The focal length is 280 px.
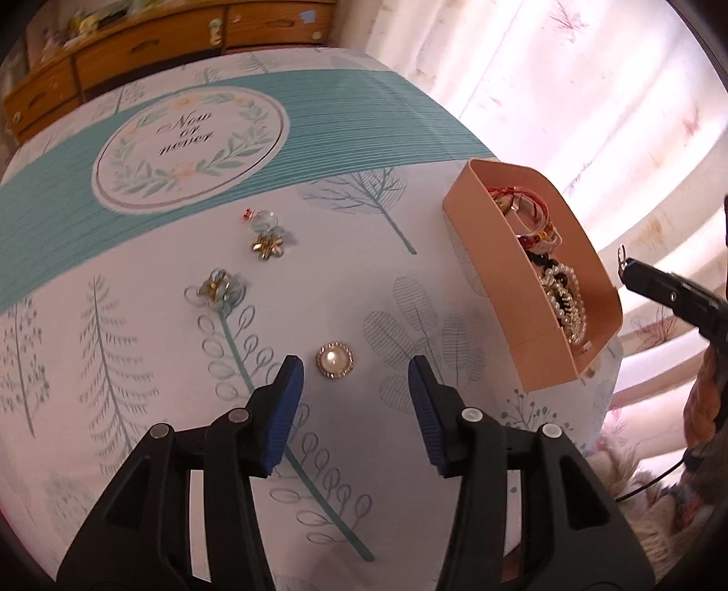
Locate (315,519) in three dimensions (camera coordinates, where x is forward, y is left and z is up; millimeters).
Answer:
(107, 22, -124)

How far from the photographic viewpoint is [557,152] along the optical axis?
32.8 cm

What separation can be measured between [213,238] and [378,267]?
0.367 ft

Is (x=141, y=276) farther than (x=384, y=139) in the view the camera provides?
No

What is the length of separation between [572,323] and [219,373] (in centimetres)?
25.5

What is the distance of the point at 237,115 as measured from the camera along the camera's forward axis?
0.226 metres

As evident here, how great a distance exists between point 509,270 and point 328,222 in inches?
5.12

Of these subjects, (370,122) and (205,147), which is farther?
(370,122)

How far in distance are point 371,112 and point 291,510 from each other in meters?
0.360

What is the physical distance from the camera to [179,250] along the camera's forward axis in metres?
0.154

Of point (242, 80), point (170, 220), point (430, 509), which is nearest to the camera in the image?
point (430, 509)

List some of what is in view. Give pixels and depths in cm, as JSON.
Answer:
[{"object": "pearl brooch", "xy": [335, 359], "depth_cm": 14.9}, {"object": "counter", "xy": [137, 318], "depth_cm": 12.9}]

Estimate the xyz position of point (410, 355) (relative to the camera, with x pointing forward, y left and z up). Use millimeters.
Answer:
(162, -32, -42)

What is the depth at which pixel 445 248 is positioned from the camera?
0.677 feet

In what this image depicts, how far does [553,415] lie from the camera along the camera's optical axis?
0.164 meters

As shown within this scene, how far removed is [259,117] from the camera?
0.756 feet

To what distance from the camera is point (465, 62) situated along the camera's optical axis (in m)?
0.388

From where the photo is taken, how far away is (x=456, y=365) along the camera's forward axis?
0.166 meters
